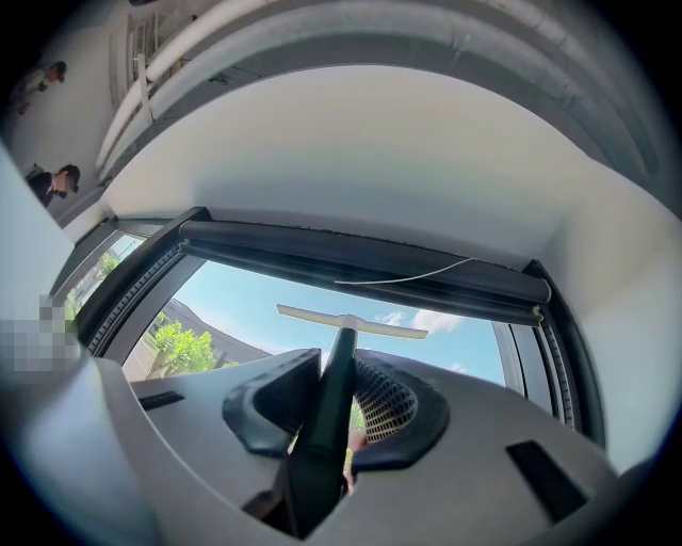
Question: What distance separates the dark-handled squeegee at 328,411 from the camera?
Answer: ~69 mm.

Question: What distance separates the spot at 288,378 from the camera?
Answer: ~69 mm.

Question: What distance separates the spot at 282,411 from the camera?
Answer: ~63 mm.

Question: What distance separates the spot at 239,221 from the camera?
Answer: ~393 mm.

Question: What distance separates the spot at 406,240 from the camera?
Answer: ~317 mm.

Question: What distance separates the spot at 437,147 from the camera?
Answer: ~189 mm.

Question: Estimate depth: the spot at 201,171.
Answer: ~303 mm.

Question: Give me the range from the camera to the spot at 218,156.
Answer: ~271 mm.

